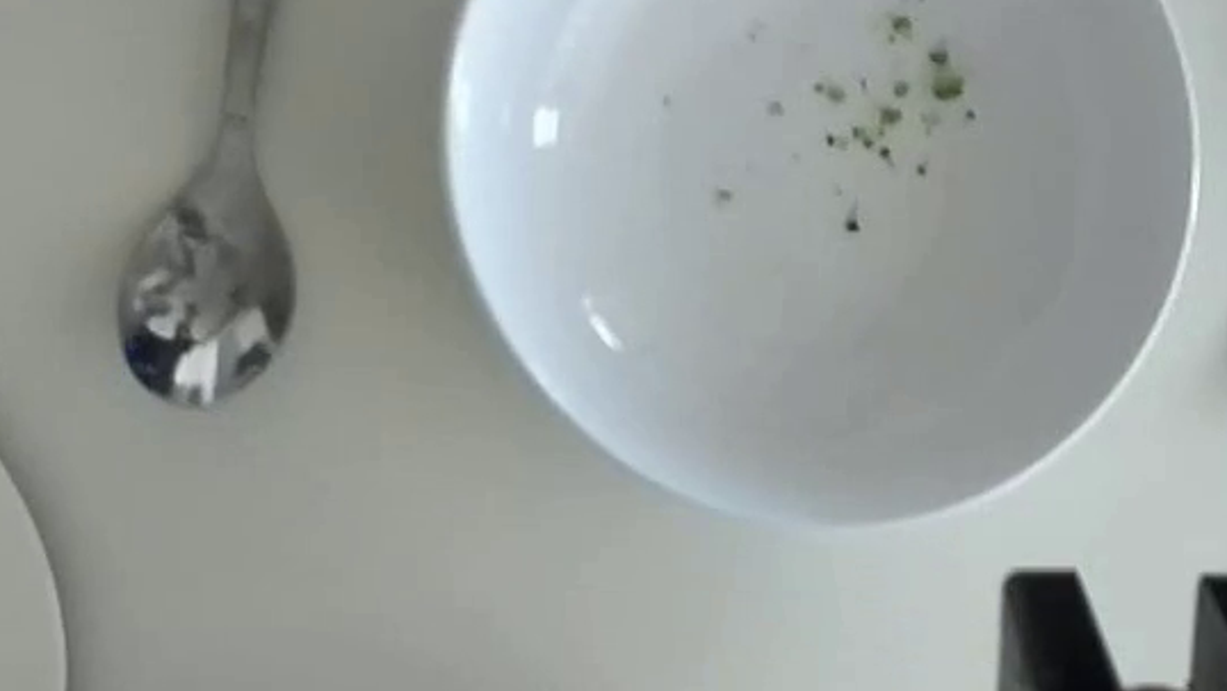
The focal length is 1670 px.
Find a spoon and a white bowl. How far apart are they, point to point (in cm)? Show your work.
Spoon: at (206, 279), depth ≈ 39.3 cm
White bowl: at (824, 103), depth ≈ 43.4 cm
Offset across the image ≈ 15.4 cm
Depth offset = 43.4 - 39.3 = 4.1 cm
Straight-line distance = sqrt(offset across the image^2 + depth offset^2) = sqrt(15.4^2 + 4.1^2) = 15.9 cm
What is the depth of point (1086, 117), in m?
0.426
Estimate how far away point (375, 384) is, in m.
0.423
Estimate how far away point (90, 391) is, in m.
0.410
